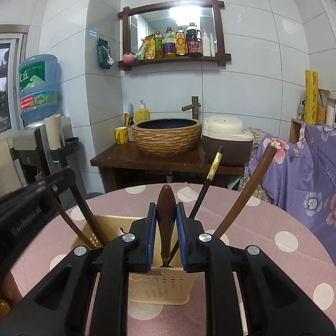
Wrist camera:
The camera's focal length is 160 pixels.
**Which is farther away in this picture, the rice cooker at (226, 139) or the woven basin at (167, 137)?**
The woven basin

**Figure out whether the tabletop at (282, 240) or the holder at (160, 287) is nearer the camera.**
The holder

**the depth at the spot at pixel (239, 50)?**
0.763 m

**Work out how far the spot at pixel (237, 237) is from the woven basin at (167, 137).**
0.514 m

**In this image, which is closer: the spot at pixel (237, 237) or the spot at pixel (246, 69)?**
The spot at pixel (237, 237)

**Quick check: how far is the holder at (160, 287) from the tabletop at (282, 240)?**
0.311 m

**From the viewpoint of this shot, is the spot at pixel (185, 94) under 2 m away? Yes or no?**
Yes

